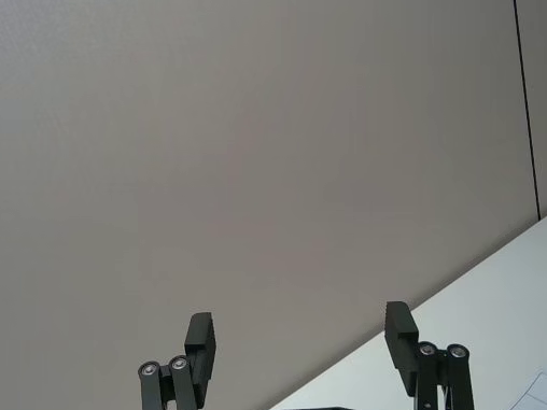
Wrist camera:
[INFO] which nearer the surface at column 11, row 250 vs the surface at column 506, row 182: surface at column 11, row 250
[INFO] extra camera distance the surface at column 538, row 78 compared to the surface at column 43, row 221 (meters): 0.222
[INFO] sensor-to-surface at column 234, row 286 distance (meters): 0.398
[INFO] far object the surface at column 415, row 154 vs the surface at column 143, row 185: surface at column 415, row 154
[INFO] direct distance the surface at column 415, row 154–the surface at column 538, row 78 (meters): 0.228
